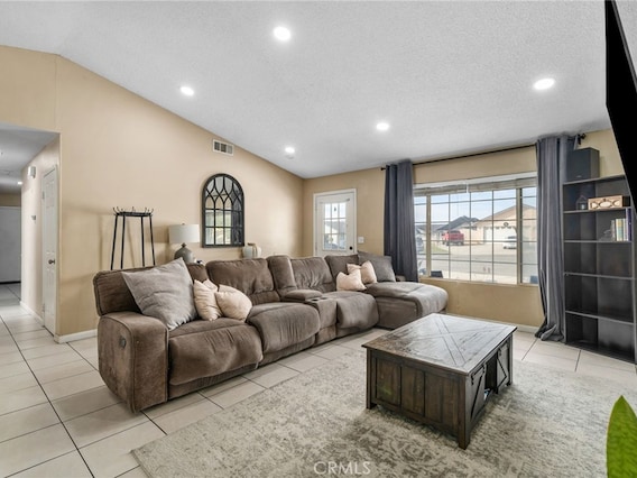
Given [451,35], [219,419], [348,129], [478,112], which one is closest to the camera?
[219,419]

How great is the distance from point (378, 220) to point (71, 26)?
15.4 feet

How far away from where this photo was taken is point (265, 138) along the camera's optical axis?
5164 millimetres

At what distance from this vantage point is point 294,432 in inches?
80.9

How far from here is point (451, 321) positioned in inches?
119

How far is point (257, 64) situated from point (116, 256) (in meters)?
2.91

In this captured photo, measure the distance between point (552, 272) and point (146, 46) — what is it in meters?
5.17

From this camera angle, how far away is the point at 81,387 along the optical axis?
2630mm

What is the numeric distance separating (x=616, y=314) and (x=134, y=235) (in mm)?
5707

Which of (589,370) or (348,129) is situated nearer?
(589,370)

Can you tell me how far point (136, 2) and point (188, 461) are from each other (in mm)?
3475

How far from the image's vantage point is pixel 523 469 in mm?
1779

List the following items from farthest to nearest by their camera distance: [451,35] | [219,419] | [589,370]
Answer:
[589,370], [451,35], [219,419]

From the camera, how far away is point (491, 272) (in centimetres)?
480

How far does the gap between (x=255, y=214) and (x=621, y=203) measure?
15.8ft

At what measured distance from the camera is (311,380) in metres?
2.77

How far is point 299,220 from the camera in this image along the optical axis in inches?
271

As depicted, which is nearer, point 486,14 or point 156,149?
point 486,14

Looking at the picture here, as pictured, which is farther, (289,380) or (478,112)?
(478,112)

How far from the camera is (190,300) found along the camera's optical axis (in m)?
2.89

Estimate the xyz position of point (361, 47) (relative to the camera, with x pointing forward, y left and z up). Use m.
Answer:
(2.92, -0.37, 1.66)

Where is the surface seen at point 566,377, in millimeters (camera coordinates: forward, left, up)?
(2966, -2131, -1192)

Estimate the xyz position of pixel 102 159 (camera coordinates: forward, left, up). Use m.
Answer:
(4.03, 2.68, 0.98)
